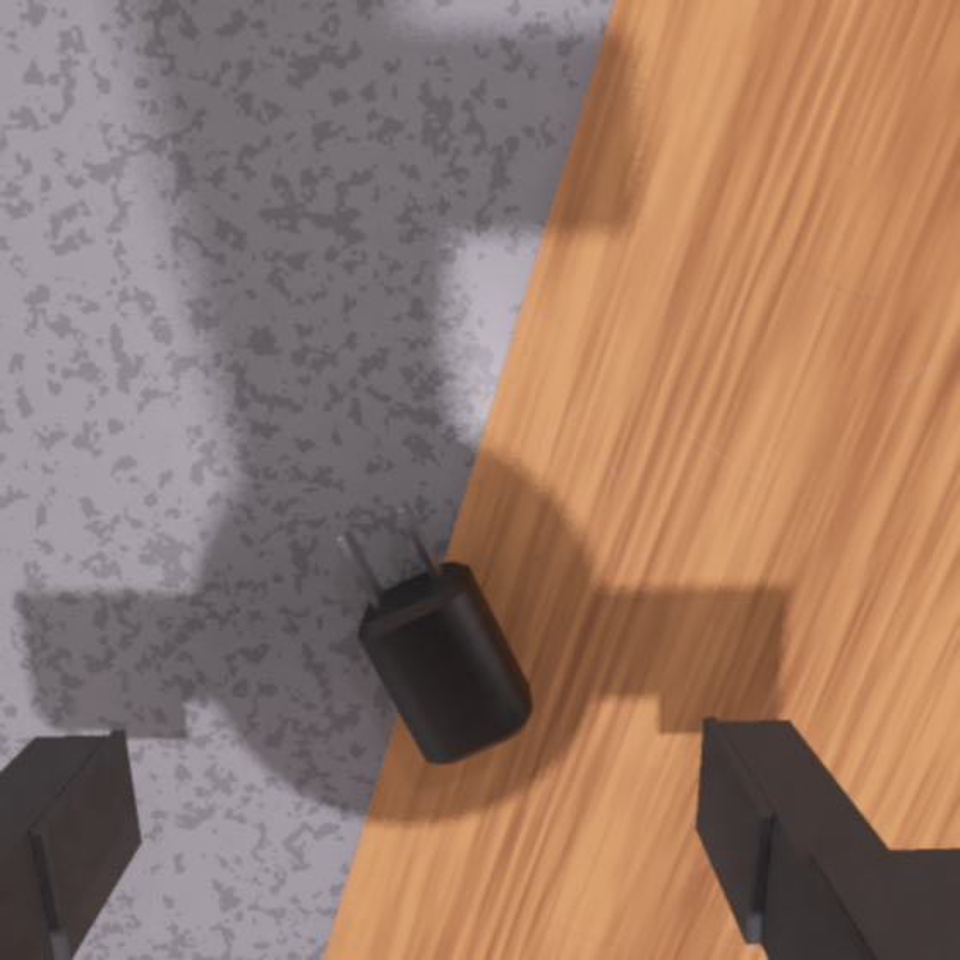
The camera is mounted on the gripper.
### I'm teleoperating. How do I nudge the gripper in its own frame to get to the plug at <441, 654>?
A: 0.4 cm right, 2.2 cm down, 0.6 cm forward
B: 0.4 cm right, 2.2 cm up, 0.6 cm forward
B: 0.4 cm right, 2.2 cm up, 0.6 cm forward

### I'm teleoperating. How do I nudge the gripper in its own frame to get to the spot at pixel <240, 679>?
A: 4.1 cm right, 0.4 cm up, 2.8 cm forward
B: 4.1 cm left, 0.4 cm up, 2.8 cm forward
B: 4.1 cm left, 0.4 cm up, 2.8 cm forward

### I'm teleoperating. How do I nudge the gripper in its own frame to get to the spot at pixel <210, 355>?
A: 4.2 cm left, 7.4 cm down, 3.1 cm forward
B: 4.2 cm right, 7.4 cm up, 3.1 cm forward
C: 4.2 cm right, 7.4 cm down, 3.1 cm forward
D: 4.2 cm left, 7.4 cm up, 3.1 cm forward
D: 4.2 cm left, 7.4 cm up, 3.1 cm forward

### I'm teleoperating. How do I nudge the gripper in its own frame to get to the spot at pixel <57, 304>?
A: 7.1 cm right, 8.4 cm down, 3.2 cm forward
B: 7.1 cm right, 8.4 cm up, 3.2 cm forward
C: 7.1 cm left, 8.4 cm down, 3.2 cm forward
D: 7.1 cm left, 8.4 cm up, 3.2 cm forward
D: 7.1 cm left, 8.4 cm up, 3.2 cm forward

